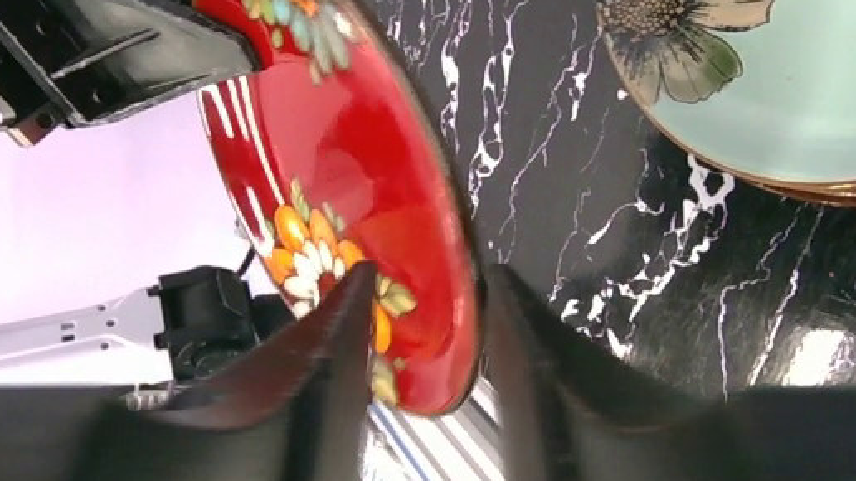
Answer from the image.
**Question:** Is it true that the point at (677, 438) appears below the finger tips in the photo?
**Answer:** Yes

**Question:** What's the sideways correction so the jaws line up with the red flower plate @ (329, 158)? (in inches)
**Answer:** Left: 1.3 inches

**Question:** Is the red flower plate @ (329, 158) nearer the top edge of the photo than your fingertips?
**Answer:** Yes

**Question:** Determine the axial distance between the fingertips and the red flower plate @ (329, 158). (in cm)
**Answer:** 6.7 centimetres

